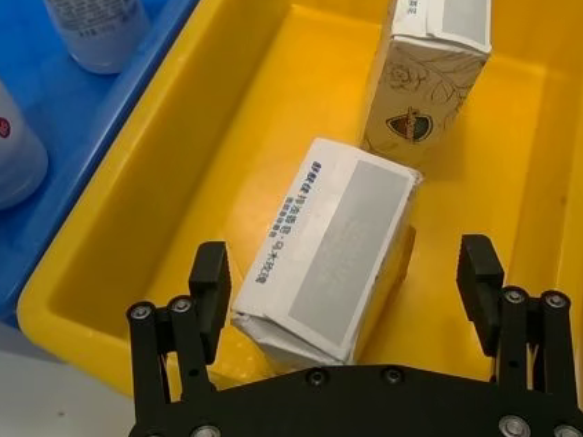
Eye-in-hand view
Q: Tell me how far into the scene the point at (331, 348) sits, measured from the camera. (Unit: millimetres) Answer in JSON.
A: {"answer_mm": 141}
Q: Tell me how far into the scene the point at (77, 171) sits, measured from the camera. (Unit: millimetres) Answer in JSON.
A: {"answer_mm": 208}
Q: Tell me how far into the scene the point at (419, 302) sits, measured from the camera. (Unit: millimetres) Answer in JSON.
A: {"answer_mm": 242}
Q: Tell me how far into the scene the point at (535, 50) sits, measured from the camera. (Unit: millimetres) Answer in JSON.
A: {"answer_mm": 279}
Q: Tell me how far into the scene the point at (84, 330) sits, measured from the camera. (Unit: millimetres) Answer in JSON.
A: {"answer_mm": 184}
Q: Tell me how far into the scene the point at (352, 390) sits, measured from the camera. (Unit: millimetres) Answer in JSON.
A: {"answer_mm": 118}
